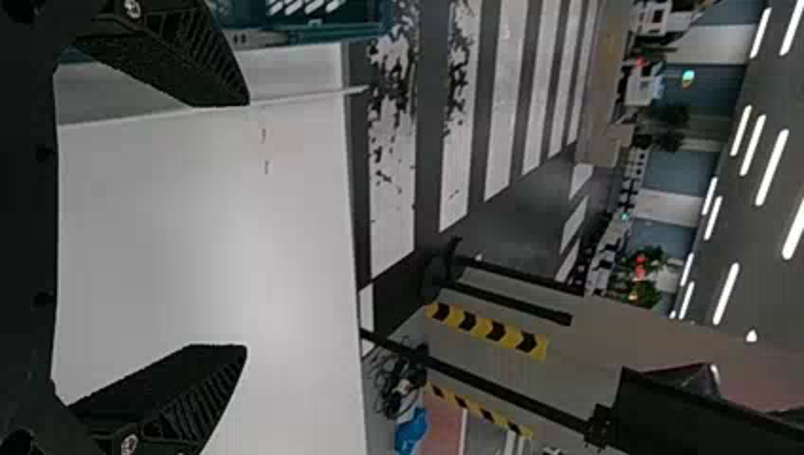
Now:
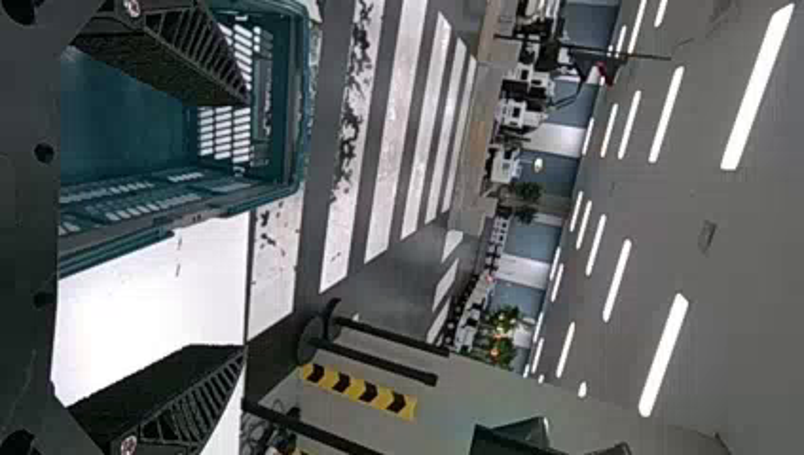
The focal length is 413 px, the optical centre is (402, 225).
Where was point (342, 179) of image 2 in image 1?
[455, 109]
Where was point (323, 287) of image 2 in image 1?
[442, 226]
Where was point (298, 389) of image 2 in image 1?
[425, 326]
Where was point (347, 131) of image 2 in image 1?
[457, 55]
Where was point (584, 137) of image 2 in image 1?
[755, 36]
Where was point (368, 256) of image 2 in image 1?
[488, 194]
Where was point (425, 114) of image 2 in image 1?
[544, 31]
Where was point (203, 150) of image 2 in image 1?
[272, 8]
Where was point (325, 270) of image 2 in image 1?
[443, 208]
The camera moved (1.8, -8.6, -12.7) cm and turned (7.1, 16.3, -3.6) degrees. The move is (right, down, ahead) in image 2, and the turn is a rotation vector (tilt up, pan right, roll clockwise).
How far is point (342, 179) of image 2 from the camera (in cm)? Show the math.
Match in image 1: (455, 109)
Lens distortion: small
With the camera's turn undone = (455, 109) rotated by (-7.1, -16.3, 3.6) degrees = (342, 163)
Shift in y = 163 - 179 = -16 px
Pixels from centre = 163 - 225 = -62 px
Depth = (focal length * move down - pixels from centre * move ahead) / shift = (413 * (-8.6) - (-62) * (-12.7)) / (-16) = (-3551.8 - 787.4) / (-16) = -4339.2 / (-16) = 271.2 cm
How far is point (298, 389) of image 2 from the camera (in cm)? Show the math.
Match in image 1: (425, 326)
Lens distortion: small
With the camera's turn undone = (425, 326) rotated by (-7.1, -16.3, 3.6) degrees = (296, 384)
Shift in y = 384 - 389 = -5 px, too small to triangulate
Depth ~ 273.8 cm
